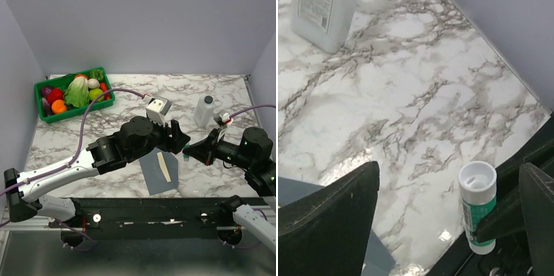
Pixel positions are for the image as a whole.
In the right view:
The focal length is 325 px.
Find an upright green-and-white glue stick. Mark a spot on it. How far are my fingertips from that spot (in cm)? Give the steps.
Where the fingertips would meet: pixel (448, 170), depth ~ 14.9 cm
Upright green-and-white glue stick: pixel (476, 204), depth ~ 16.6 cm
Forward = object depth - fingertip depth = 16.6 - 14.9 = 1.7 cm
Right of the fingertips ~ 1.4 cm
Down from the fingertips ~ 2.0 cm
Total distance = sqrt(forward**2 + right**2 + down**2) = sqrt(1.7**2 + 1.4**2 + 2.0**2) = 3.0 cm
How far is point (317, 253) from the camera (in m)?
0.086
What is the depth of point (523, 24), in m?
0.663
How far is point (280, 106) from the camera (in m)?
0.442
